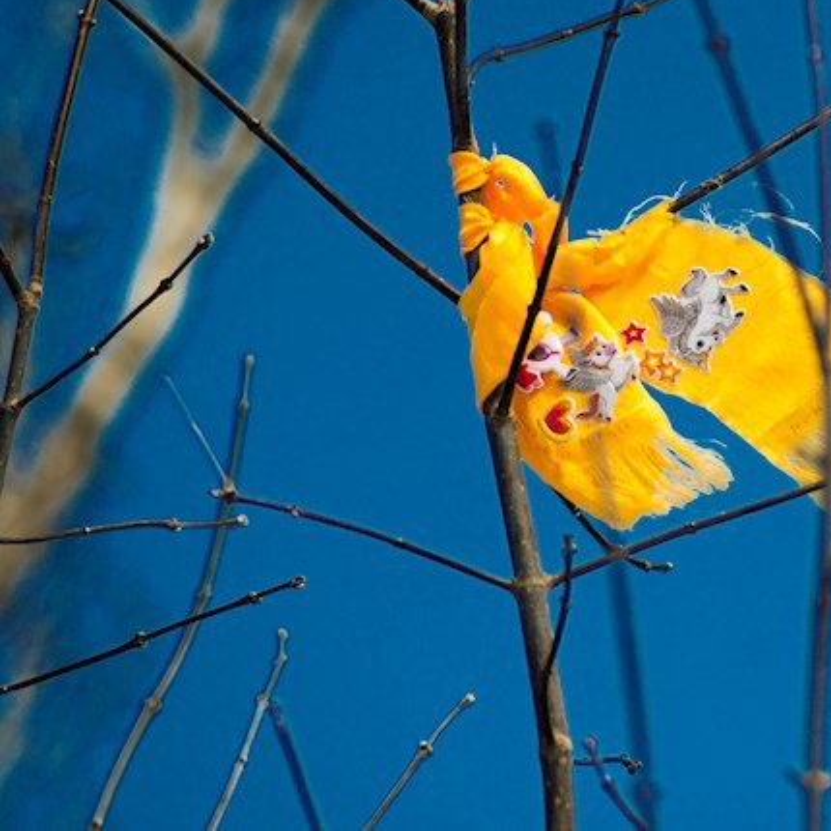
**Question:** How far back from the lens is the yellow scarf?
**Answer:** approx. 2.08 m

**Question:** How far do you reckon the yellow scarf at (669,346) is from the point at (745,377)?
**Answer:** approx. 0.07 m

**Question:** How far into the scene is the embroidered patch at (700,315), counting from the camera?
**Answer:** approx. 2.09 m

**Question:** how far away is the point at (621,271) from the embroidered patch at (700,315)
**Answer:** approx. 0.08 m

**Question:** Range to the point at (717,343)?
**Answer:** approx. 2.10 m

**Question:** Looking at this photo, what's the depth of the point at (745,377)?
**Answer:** approx. 2.11 m

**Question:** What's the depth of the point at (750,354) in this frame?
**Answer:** approx. 2.11 m

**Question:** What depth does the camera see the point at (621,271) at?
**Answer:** approx. 2.06 m

